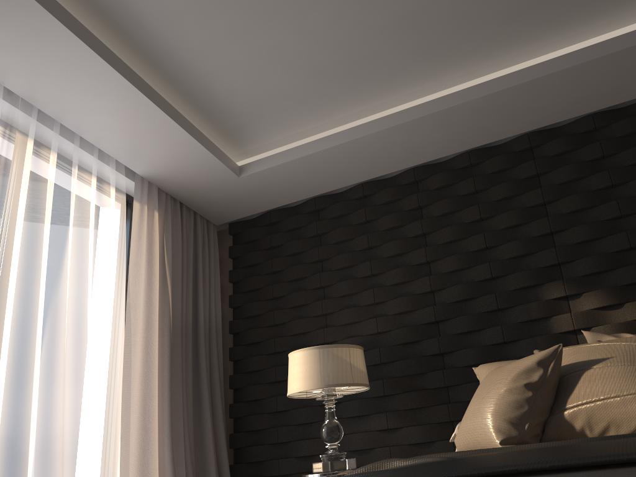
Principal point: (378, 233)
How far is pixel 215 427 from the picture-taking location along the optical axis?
12.3 feet

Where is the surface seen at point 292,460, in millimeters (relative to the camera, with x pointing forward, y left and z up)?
(3558, 561, -1481)

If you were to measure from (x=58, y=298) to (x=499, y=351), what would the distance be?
2409 mm

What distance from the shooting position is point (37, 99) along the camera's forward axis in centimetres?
277

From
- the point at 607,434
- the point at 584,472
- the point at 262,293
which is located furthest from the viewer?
the point at 262,293

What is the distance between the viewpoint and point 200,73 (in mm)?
2980

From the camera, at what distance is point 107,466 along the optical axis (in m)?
2.88

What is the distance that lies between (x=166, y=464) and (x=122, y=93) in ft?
6.78

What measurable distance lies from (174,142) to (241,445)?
2072 millimetres

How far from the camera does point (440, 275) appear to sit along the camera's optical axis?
3.52m

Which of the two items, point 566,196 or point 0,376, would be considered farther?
point 566,196

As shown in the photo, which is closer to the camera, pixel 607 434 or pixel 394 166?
pixel 607 434

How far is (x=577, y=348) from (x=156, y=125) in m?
2.48

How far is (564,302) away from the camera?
3.18 metres

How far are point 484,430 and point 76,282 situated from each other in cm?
225

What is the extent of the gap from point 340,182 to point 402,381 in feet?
4.78

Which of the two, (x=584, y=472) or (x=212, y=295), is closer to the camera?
(x=584, y=472)

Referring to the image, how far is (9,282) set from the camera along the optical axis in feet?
8.05

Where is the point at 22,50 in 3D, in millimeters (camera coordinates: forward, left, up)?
(2447, 1594, 817)

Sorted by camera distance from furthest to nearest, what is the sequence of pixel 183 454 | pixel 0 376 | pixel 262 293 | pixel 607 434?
pixel 262 293, pixel 183 454, pixel 0 376, pixel 607 434

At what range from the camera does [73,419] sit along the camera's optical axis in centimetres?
273

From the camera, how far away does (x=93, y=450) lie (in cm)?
284

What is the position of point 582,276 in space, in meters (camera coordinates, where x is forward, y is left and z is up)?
(3.16, -1.18, -0.25)
